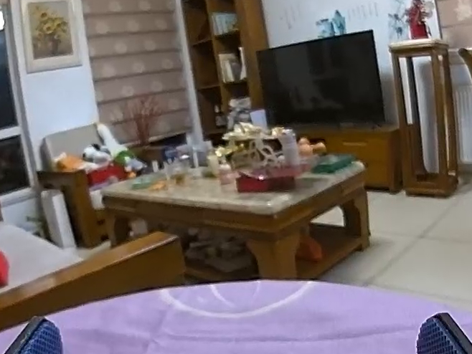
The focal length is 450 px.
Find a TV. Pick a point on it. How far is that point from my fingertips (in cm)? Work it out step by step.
Where the fingertips would meet: pixel (238, 325), depth ~ 12.9 cm
TV: pixel (326, 81), depth ~ 341.5 cm
Forward = object depth - fingertip depth = 341.5 - 12.9 = 328.6 cm
Right of the fingertips ~ 73.1 cm
Down from the fingertips ~ -101.3 cm
Straight-line distance = sqrt(forward**2 + right**2 + down**2) = sqrt(328.6**2 + 73.1**2 + (-101.3)**2) = 351.5 cm
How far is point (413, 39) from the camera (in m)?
2.799
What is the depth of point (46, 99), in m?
3.485
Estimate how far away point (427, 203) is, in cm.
273.3
